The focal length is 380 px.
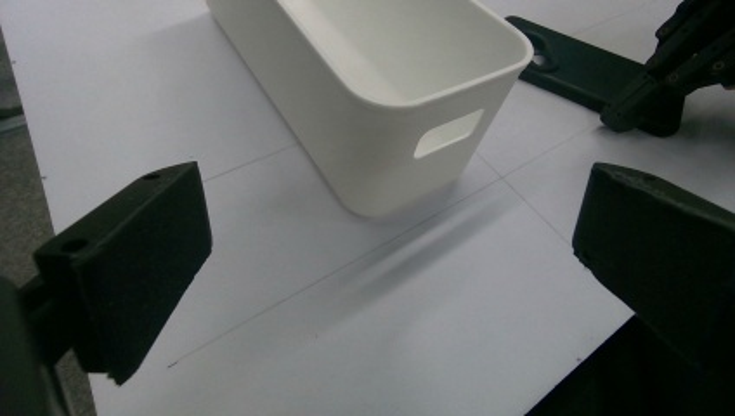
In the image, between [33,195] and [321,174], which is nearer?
[321,174]

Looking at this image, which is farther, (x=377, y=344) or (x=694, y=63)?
(x=694, y=63)

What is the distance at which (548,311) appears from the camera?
0.667ft

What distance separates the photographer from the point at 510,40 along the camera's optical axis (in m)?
0.184

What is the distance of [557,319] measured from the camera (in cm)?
20.1

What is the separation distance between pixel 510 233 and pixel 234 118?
0.651ft

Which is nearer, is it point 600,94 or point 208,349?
point 208,349

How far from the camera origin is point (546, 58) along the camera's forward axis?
32.0cm

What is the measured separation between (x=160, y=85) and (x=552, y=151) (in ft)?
0.950

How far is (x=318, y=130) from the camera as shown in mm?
204

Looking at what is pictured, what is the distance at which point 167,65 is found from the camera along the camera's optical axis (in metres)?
0.287

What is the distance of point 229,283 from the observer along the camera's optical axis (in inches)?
7.69

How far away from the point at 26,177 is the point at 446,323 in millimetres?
1244

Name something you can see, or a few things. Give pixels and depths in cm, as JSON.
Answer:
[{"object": "case", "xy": [562, 66], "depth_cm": 31.3}]

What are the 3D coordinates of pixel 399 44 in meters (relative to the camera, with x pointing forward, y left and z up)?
(0.262, -0.022, 0.115)

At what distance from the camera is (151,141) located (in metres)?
0.244

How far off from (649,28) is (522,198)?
29.5cm

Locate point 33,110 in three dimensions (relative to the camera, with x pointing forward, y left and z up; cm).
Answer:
(24.9, 22.3, 6.6)
